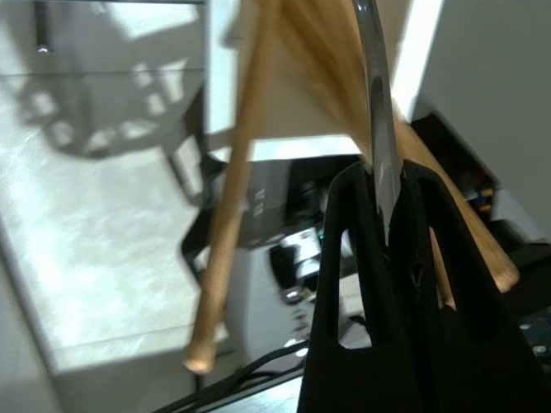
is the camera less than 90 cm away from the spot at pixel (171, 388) no
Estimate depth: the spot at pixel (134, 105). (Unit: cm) 83.6 cm or so.
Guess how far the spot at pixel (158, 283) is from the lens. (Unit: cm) It's 108.9 cm away.
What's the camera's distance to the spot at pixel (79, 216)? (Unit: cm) Approximately 95.0 cm.
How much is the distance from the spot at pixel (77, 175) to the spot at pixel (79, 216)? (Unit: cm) I get 8.6 cm.
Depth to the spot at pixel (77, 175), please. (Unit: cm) 89.7 cm, roughly.
